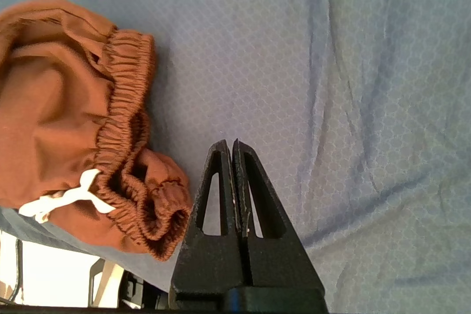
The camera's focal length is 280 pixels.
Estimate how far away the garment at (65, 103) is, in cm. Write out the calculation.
Real span ≈ 20.8 cm
Opposite edges: (27, 202), (100, 16)
Span in pixels = √((100 - 27)² + (202 - 16)²) = 200 px
Distance = focal length × real span / span in pixels = 280 × 20.8 / 200 = 29.1 cm
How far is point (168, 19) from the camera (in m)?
0.274
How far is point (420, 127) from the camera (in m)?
0.187
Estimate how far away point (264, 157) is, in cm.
23.7
